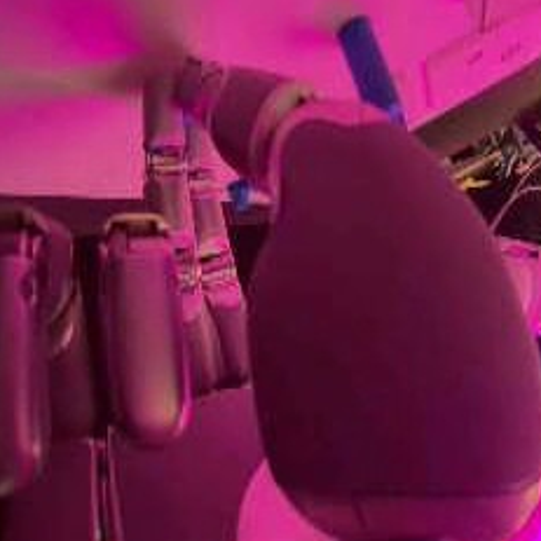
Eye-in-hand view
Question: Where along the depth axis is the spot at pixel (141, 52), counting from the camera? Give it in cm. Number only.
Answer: 10.3

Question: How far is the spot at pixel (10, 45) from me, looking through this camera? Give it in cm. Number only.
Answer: 7.2

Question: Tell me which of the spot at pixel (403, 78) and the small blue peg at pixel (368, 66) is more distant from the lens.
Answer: spot at pixel (403, 78)

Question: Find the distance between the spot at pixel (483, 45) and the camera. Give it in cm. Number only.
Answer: 17.1

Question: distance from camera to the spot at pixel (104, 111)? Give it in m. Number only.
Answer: 0.126

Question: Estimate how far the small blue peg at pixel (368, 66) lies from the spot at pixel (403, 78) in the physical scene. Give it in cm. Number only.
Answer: 11.4

